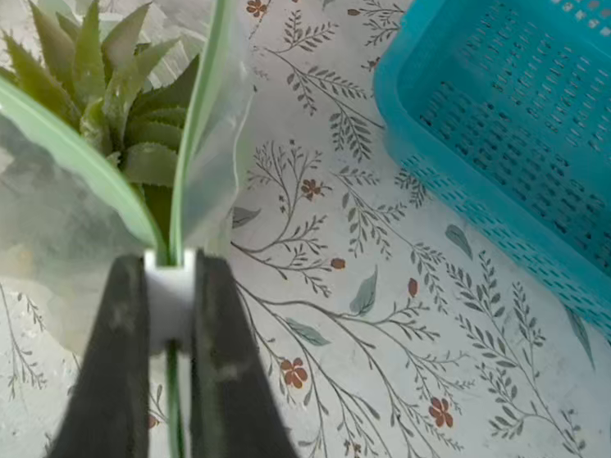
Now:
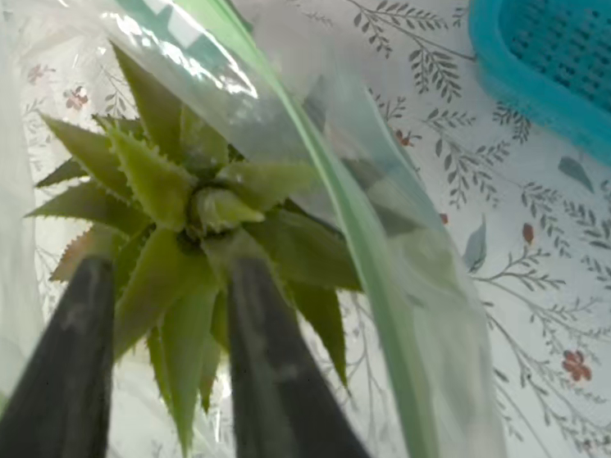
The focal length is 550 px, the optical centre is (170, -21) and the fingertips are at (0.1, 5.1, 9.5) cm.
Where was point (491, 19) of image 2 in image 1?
[392, 79]
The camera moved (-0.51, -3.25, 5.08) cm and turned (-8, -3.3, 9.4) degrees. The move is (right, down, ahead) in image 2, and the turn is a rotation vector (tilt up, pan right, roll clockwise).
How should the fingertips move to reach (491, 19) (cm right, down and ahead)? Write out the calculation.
In image 1: (392, 79)
Lens distortion: small
Corrected for the turn = (392, 79) rotated by (8, 3.3, -9.4) degrees = (434, -38)
Disparity in x = 434 − 491 = -57 px
Pixels from centre = 434 − 170 = 264 px
Depth = (focal length × move right − pixels from centre × move ahead) / disparity = (550 × (-0.51) − 264 × 5.08) / (-57) = (-280.5 − 1341.12) / (-57) = -1621.62 / (-57) = 28.4 cm
Right of the camera ≈ 16.6 cm
Down from the camera ≈ 1.9 cm
From the fingertips = (right, down, depth) − fingertips = (16.6, 1.9, 28.4) − (0.1, 5.1, 9.5) = (16.5, -3.2, 18.9) cm
Between the fingers? no
